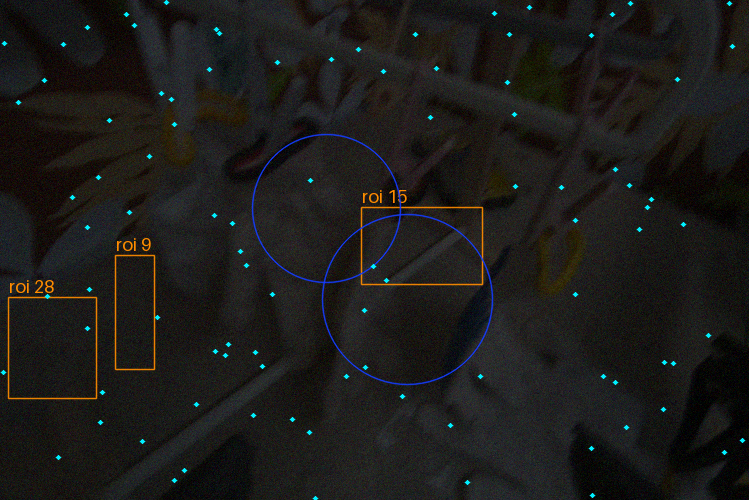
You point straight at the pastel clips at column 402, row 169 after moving 0.008 m left and 0.047 m up.
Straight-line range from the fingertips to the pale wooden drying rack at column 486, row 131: 0.318 m.
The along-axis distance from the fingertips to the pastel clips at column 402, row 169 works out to 0.145 m.
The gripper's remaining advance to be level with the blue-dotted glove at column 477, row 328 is 0.122 m.
